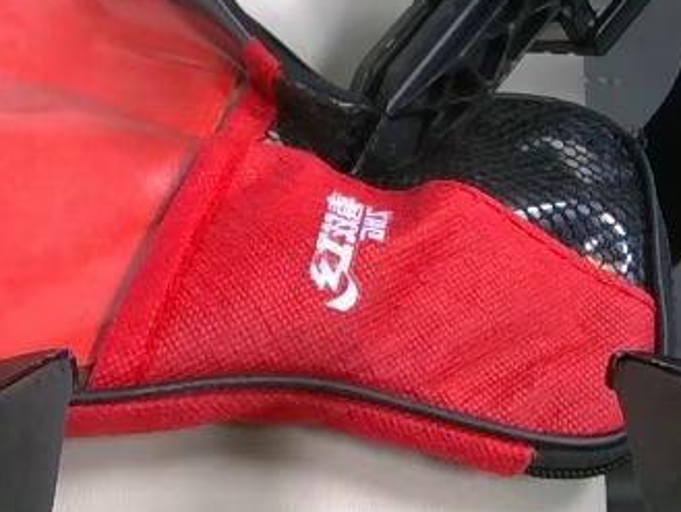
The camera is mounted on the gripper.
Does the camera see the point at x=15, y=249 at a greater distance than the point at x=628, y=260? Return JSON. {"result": false}
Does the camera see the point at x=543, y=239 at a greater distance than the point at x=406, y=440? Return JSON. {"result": true}
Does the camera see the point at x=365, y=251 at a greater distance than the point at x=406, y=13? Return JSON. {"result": false}
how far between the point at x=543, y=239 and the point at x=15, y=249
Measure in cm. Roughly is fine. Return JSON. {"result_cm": 12}
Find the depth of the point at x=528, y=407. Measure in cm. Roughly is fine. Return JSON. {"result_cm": 17}
